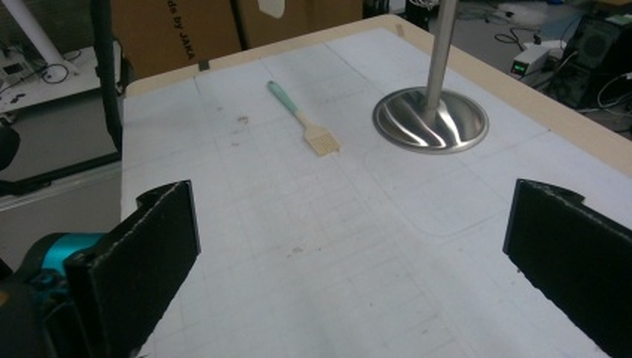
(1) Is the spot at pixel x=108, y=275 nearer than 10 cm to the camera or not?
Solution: Yes.
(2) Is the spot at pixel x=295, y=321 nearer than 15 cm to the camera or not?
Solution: No.
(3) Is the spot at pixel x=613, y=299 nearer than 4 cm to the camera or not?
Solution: No.
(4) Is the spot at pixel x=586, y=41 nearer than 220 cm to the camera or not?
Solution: Yes.
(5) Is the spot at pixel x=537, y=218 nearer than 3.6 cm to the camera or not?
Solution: No.
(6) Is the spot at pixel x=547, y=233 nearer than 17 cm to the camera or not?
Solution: Yes.
